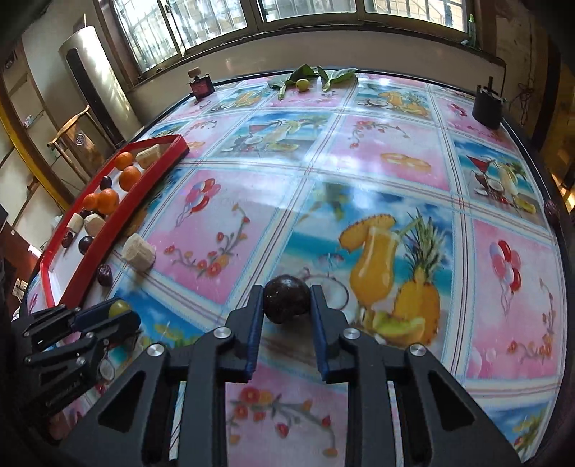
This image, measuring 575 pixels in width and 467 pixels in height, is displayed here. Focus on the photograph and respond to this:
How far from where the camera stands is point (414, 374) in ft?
0.167

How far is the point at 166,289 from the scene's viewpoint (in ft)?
0.518

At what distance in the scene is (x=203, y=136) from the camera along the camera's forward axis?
30.2 centimetres

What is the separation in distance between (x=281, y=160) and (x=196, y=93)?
454mm

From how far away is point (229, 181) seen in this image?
21.5 centimetres

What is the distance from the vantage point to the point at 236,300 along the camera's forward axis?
14.2 centimetres

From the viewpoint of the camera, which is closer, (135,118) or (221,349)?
(221,349)

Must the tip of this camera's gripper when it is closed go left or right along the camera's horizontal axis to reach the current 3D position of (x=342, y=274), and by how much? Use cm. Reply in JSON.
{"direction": "right", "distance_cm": 3.6}

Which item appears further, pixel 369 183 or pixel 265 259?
pixel 369 183

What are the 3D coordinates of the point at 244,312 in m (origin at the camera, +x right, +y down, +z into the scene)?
(-0.017, 0.032, 0.090)

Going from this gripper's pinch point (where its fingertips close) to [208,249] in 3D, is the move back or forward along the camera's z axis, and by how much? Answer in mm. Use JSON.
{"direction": "forward", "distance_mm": 43}

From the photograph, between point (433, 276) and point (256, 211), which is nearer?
point (433, 276)

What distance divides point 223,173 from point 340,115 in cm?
17.0

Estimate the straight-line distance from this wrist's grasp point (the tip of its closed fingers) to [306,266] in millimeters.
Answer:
27

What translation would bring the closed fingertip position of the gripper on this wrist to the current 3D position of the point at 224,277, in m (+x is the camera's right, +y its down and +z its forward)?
(-0.045, -0.007, 0.025)

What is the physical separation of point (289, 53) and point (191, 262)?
1221mm

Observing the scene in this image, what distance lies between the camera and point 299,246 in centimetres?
15.7

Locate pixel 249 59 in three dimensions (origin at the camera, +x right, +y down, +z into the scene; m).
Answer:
(-0.201, -1.018, 0.954)

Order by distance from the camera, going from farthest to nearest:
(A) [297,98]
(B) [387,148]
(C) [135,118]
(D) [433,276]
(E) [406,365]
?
(C) [135,118], (A) [297,98], (B) [387,148], (D) [433,276], (E) [406,365]

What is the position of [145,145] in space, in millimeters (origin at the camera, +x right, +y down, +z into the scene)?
(-245, -160, 307)

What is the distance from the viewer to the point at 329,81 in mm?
326

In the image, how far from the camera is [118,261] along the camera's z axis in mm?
190

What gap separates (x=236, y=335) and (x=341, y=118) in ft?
0.910

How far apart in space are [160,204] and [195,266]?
0.109m

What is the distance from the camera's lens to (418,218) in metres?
0.148

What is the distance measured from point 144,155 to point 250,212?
217 mm

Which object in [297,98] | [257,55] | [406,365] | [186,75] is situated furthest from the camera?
[186,75]
